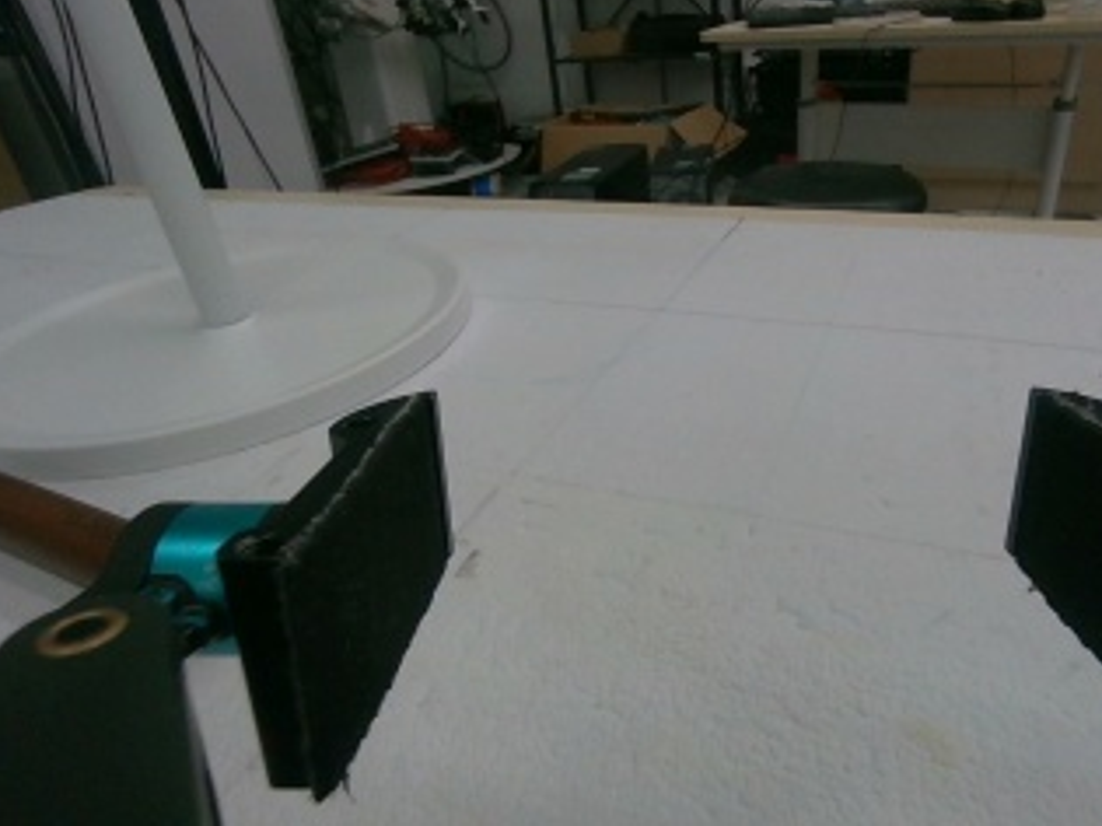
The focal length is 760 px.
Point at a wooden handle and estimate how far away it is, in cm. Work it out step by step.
Location: (26, 519)
Edges: (2, 546), (29, 485)
Size in pixels = sqrt((29 - 2)**2 + (546 - 485)**2) = 67 px
Real size ~ 1.7 cm
Distance from the camera = focal length * real size / size in pixels = 760 * 1.7 / 67 = 19.3 cm
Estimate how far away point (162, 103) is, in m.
0.29
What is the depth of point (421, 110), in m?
3.27
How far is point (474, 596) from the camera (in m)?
0.19
